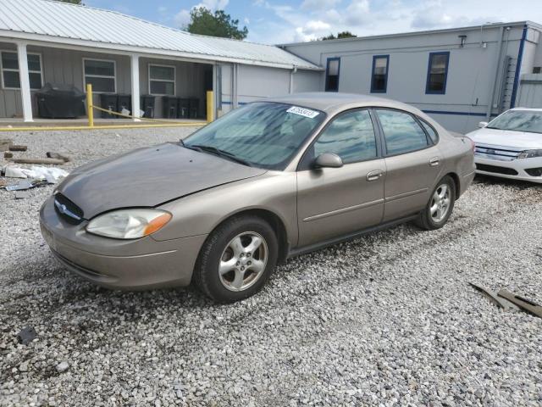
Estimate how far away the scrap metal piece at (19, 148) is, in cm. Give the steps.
Endpoints: (8, 147), (27, 148)
Actual size ≈ 38.0 cm
Size in pixels = √((27 − 8)² + (148 − 147)²) = 19 px
Focal length ≈ 440 px
Distance = focal length × actual size / size in pixels = 440 × 38.0 / 19 = 880.0 cm
